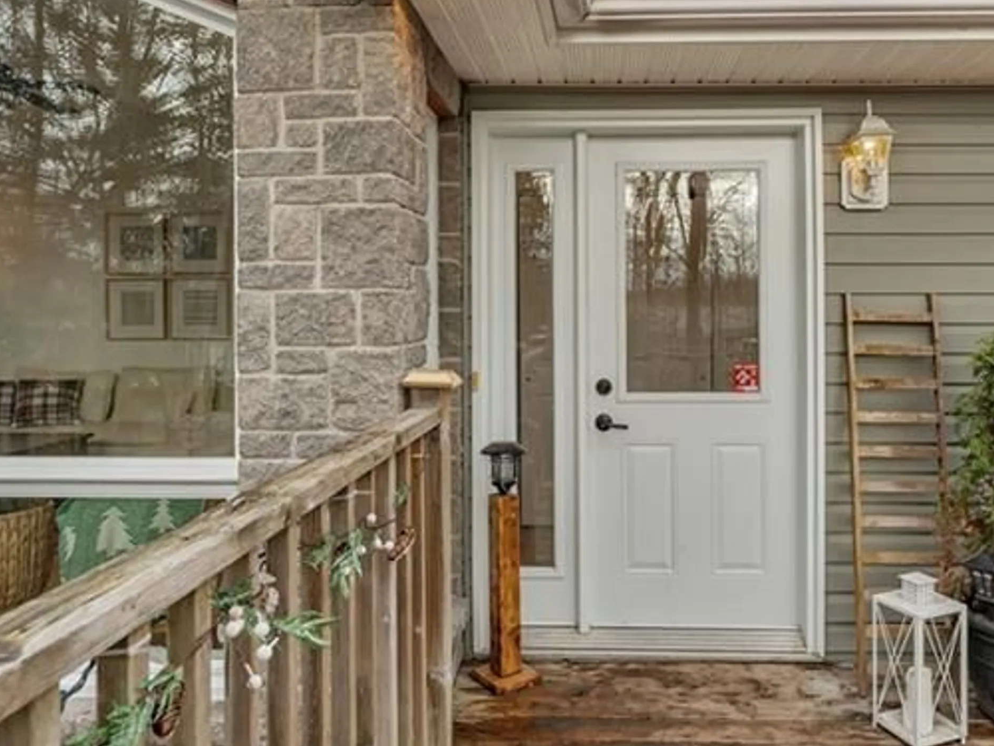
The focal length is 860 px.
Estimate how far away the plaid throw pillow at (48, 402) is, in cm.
238.5
